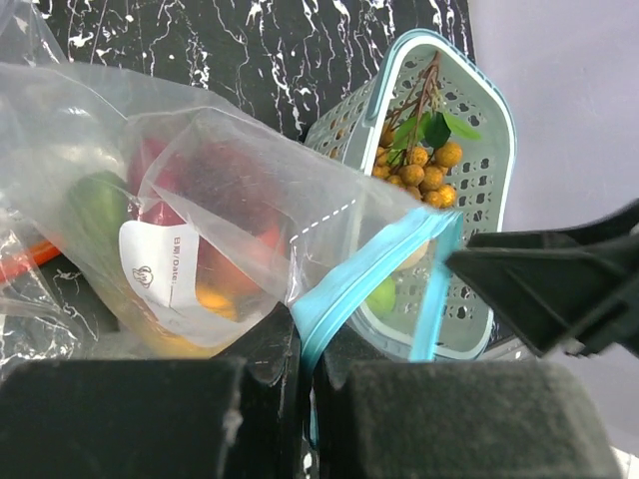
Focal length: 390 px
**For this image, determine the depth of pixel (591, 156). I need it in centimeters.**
63.1 centimeters.

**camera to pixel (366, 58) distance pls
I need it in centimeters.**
55.6 centimeters.

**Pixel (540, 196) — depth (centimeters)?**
69.9 centimeters.

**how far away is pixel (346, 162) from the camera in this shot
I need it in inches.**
12.9 inches.

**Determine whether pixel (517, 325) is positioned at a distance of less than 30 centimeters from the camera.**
Yep.

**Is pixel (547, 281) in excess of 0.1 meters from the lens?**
Yep.

